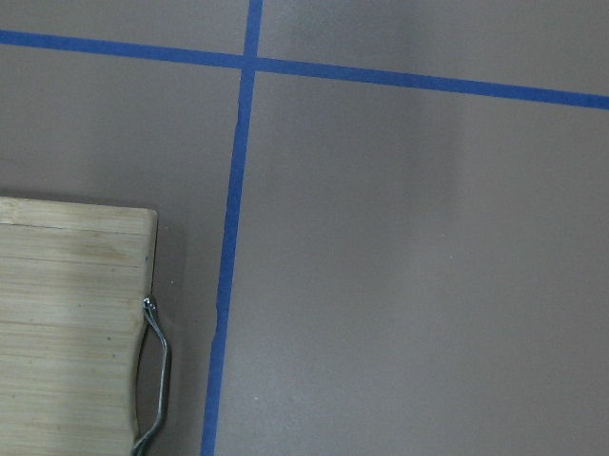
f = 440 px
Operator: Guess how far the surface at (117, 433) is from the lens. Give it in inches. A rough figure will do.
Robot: Depth: 12 in.
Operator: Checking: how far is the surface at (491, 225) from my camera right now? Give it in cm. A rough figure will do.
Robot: Roughly 34 cm.
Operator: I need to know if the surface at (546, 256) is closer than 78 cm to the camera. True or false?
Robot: true
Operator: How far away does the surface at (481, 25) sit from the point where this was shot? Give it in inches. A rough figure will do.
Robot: Close to 13 in.
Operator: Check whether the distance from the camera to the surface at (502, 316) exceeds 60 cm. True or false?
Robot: false
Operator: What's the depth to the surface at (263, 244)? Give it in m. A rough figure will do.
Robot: Estimated at 0.33 m.
